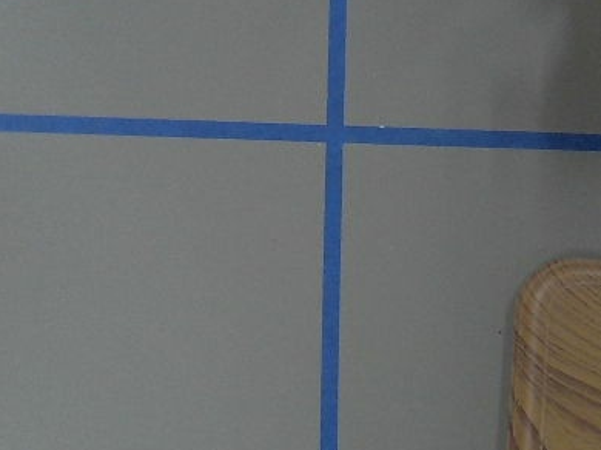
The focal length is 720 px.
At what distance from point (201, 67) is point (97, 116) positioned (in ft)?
0.213

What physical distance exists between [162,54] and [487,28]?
18.7 centimetres

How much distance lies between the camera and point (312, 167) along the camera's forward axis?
16.18 inches

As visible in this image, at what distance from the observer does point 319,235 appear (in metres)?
0.409

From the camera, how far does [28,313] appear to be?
402 mm

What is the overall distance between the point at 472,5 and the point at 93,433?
32.7 centimetres

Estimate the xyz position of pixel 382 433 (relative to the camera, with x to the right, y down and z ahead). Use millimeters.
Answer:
(47, 119, 405)

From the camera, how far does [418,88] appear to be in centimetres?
41.5

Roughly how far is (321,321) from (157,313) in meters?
0.093

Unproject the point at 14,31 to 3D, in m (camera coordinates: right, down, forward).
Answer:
(-0.162, -0.110, 0.409)

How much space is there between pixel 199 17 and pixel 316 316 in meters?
0.183

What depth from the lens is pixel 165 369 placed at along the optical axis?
1.322 ft

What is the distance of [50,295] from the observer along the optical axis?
40.3cm

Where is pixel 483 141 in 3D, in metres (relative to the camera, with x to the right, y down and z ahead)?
(0.105, -0.048, 0.415)

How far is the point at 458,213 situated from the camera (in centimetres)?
41.2

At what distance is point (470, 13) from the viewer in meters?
0.418

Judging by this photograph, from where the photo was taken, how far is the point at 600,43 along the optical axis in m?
0.420
